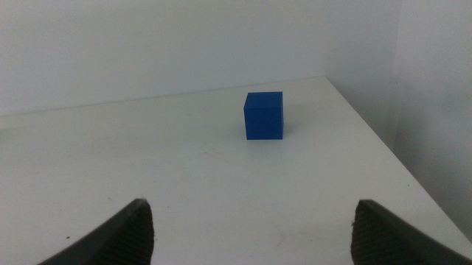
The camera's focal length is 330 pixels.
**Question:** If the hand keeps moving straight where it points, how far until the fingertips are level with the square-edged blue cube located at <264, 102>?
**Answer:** Approx. 32.4 centimetres

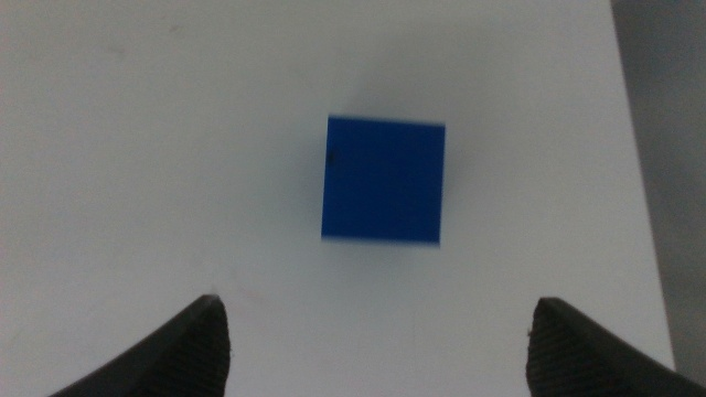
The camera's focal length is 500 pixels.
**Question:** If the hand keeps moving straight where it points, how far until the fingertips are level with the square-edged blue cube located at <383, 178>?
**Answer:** Approx. 9.6 centimetres

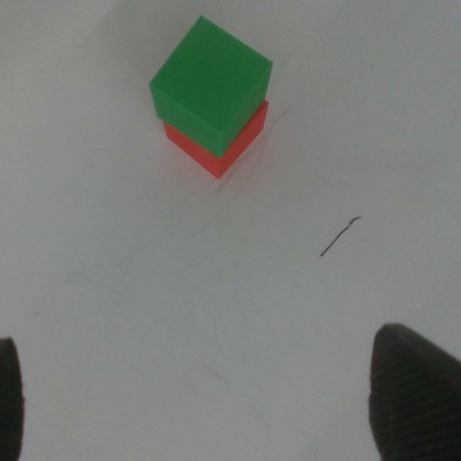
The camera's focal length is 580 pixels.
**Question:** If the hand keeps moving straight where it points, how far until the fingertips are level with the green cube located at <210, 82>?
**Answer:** Approx. 21.8 centimetres

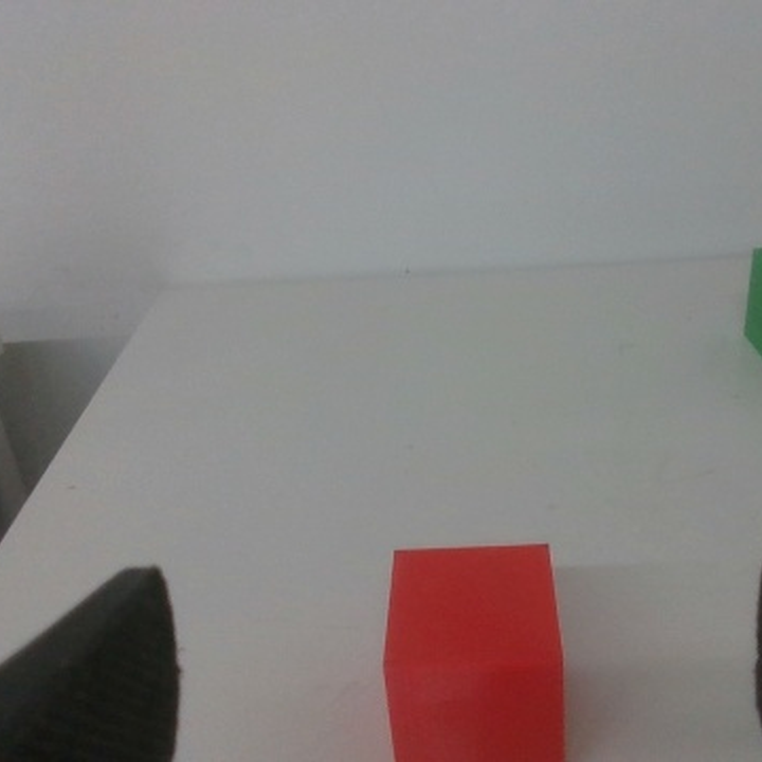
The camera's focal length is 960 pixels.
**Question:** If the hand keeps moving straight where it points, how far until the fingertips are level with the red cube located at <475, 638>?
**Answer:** Approx. 12.1 centimetres

